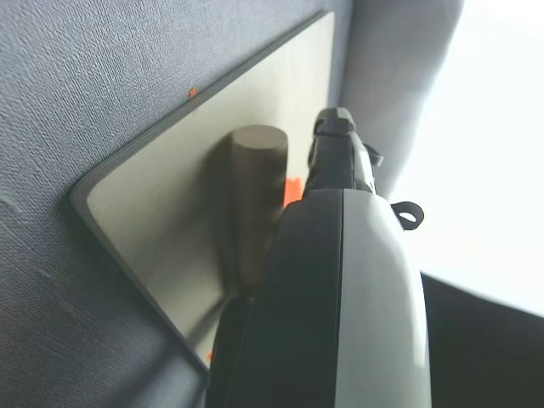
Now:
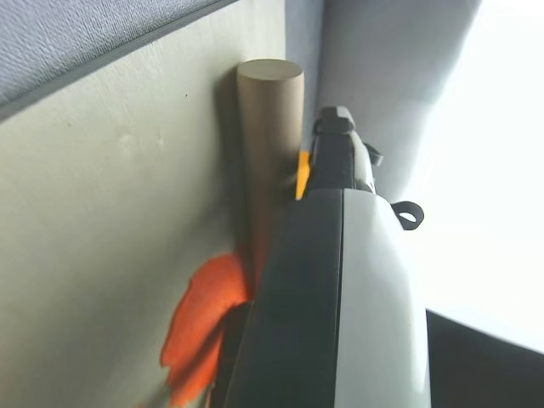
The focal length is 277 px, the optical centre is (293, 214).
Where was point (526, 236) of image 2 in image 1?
[504, 202]
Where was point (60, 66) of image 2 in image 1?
[260, 48]
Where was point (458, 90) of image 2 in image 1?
[445, 83]
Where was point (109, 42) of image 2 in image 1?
[272, 40]
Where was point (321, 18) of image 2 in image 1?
[348, 30]
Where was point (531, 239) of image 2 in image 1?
[508, 204]
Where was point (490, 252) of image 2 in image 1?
[477, 218]
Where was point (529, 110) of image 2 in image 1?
[498, 97]
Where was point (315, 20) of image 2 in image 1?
[345, 32]
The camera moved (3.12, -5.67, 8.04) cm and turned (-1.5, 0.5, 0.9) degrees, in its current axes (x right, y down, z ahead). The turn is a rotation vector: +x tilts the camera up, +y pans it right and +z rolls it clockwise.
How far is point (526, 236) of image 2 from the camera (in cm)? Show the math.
In image 1: (504, 202)
Lens distortion: too large to triangulate
Estimated depth ≈ 30.2 cm
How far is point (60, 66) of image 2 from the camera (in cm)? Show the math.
In image 1: (260, 48)
Lens distortion: too large to triangulate
Estimated depth ≈ 5.8 cm
